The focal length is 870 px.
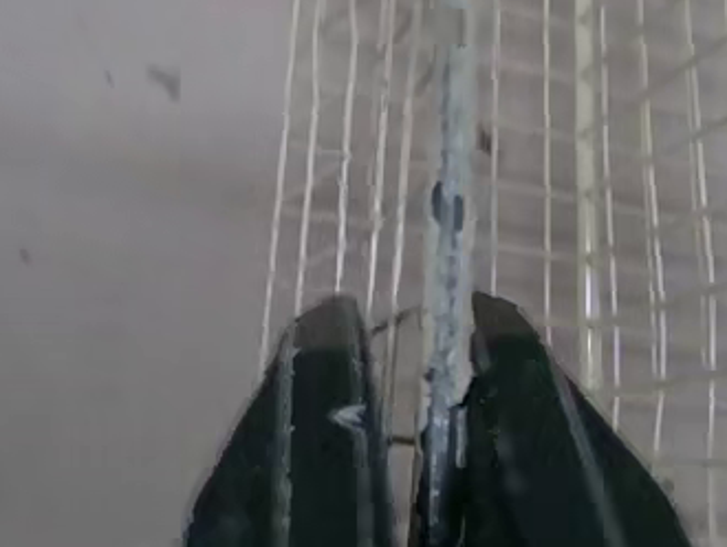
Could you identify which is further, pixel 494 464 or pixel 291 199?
pixel 291 199

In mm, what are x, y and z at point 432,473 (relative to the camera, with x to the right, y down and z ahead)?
(6, 17, 74)

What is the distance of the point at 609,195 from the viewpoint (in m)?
0.202

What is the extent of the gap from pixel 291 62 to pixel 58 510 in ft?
0.329

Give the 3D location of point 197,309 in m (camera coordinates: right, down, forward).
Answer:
(-0.032, 0.007, 0.165)

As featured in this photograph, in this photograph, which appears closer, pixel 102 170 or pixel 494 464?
pixel 494 464

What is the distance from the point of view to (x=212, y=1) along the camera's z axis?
18.0 cm

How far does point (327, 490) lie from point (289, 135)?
12.5cm

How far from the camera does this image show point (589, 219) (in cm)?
19.9

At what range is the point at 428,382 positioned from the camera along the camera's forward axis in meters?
0.077

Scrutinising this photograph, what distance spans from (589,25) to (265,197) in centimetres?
9.6

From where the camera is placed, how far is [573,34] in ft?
0.689

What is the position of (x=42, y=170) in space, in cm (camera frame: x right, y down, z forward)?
(-6.1, -1.9, 16.0)

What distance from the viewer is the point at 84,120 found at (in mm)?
165

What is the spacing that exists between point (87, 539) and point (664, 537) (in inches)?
4.48

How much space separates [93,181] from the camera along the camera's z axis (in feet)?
0.535

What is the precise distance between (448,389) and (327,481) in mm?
17

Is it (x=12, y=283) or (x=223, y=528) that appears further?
(x=12, y=283)

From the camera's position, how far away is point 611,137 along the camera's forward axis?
20.6cm

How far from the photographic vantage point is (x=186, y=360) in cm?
16.3

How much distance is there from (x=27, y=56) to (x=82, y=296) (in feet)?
0.160
